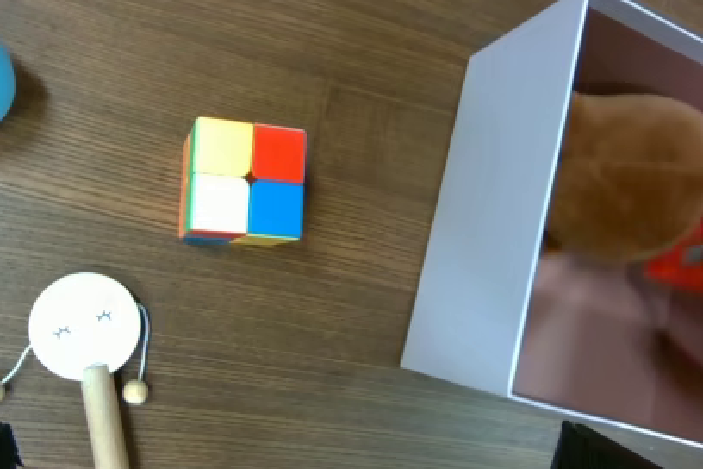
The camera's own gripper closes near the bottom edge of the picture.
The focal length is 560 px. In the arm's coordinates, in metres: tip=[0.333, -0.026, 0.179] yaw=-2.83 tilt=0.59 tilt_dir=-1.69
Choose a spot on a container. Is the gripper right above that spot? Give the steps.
Container: at (467, 237)
Going straight down, the gripper lands at: (178, 346)
Gap right in the picture ~ 0.140 m
Gap up in the picture ~ 0.058 m
Picture right, in the arm's axes = (cos(yaw), sin(yaw)) = (cos(-2.83), sin(-2.83)) = (-0.952, -0.307)
Picture up, in the arm's axes = (-sin(yaw), cos(yaw)) = (0.307, -0.952)
Move = gap right * picture right + gap up * picture up = 0.140 * (-0.952, -0.307) + 0.058 * (0.307, -0.952) = (-0.115, -0.098) m
New position = tip + move = (0.333, -0.026) + (-0.115, -0.098) = (0.218, -0.124) m
Length of the move = sqrt((-0.115)**2 + (-0.098)**2) = 0.151 m
Lined up (within 0.02 m)? 0.151 >= 0.02, so no
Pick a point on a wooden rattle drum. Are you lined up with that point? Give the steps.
Wooden rattle drum: at (88, 342)
Going straight down, the gripper lands at: (178, 346)
Gap right in the picture ~ -0.042 m
Gap up in the picture ~ 0.003 m
Picture right, in the arm's axes = (cos(yaw), sin(yaw)) = (cos(-2.83), sin(-2.83)) = (-0.952, -0.307)
Picture up, in the arm's axes = (-sin(yaw), cos(yaw)) = (0.307, -0.952)
Move = gap right * picture right + gap up * picture up = -0.042 * (-0.952, -0.307) + 0.003 * (0.307, -0.952) = (0.041, 0.010) m
New position = tip + move = (0.333, -0.026) + (0.041, 0.010) = (0.374, -0.016) m
Length of the move = sqrt(0.041**2 + 0.010**2) = 0.042 m
Lined up (within 0.02 m)? 0.042 >= 0.02, so no
